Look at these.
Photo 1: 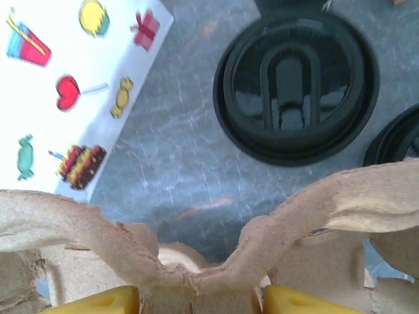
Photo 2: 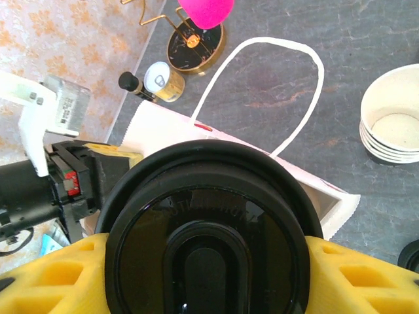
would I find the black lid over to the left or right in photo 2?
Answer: left
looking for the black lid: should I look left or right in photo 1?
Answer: right
